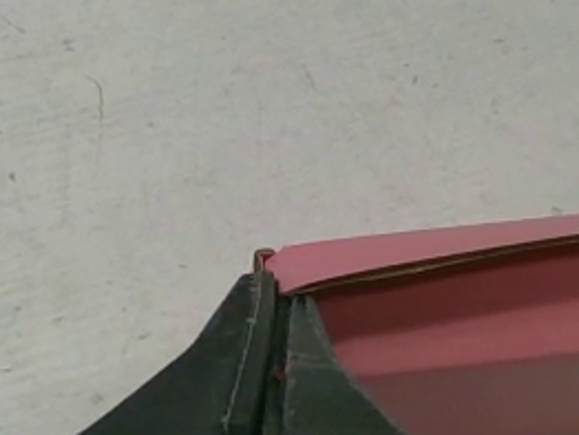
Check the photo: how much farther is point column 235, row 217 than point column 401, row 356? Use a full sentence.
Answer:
The distance from the camera to point column 235, row 217 exceeds that to point column 401, row 356 by 4.0 in.
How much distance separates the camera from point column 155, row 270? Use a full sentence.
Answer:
In this image, the depth of point column 155, row 270 is roughly 9.6 in.
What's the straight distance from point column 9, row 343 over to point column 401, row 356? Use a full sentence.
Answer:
distance from point column 9, row 343 to point column 401, row 356 is roughly 4.7 in
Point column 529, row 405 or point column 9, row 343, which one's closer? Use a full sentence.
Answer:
In the comparison between point column 9, row 343 and point column 529, row 405, the closer to the camera is point column 529, row 405.
